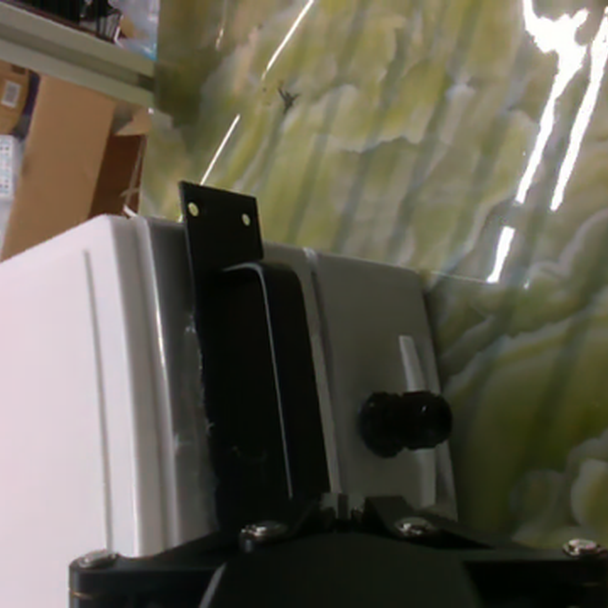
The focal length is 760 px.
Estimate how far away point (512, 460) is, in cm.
38.4
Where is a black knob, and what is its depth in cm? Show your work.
Location: (407, 421)
Endpoints: (360, 426), (451, 422)
Size in pixels = √((451 - 360)² + (426 - 422)²) = 91 px
Real size ≈ 4.0 cm
Depth = focal length × real size / size in pixels = 760 × 4.0 / 91 = 33.4 cm
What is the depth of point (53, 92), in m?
1.432
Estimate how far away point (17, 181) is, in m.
1.446
